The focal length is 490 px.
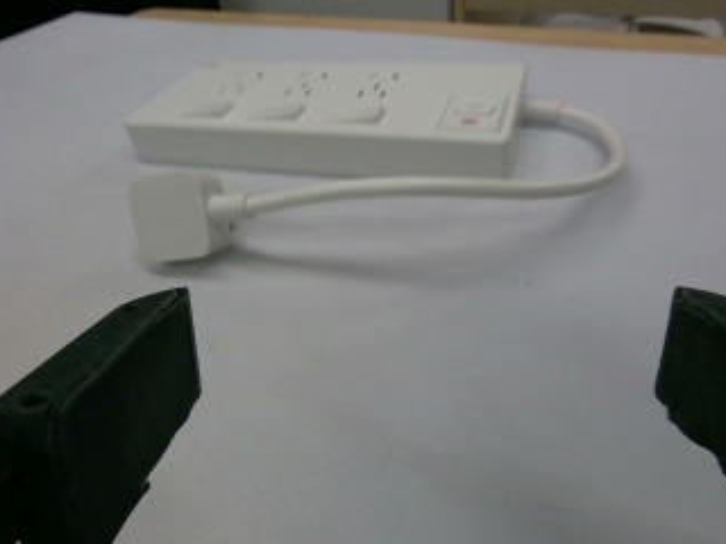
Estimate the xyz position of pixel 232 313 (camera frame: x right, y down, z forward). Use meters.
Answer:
(-0.049, 0.016, 0.188)

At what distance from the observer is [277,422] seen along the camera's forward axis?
5.92 inches

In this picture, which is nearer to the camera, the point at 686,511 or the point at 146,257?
the point at 686,511

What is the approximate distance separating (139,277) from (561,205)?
0.183m

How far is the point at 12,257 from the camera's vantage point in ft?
0.780

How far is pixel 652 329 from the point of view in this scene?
155 millimetres

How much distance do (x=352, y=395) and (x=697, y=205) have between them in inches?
6.33

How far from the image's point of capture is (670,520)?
0.114 m

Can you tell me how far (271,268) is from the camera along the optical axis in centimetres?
20.4

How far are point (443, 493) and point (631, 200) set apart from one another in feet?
0.490

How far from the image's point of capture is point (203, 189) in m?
0.195

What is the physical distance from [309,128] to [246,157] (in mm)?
43

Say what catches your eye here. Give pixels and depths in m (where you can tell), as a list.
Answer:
- strip (334, 112): 0.248 m
- plug (173, 216): 0.200 m
- cord (425, 189)

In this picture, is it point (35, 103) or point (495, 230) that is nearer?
point (495, 230)

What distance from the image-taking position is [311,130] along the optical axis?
24.0 centimetres

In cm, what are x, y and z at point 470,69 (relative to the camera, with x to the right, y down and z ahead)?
(5.9, -11.1, 26.8)

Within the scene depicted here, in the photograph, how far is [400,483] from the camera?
0.131m

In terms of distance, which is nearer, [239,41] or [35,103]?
[35,103]
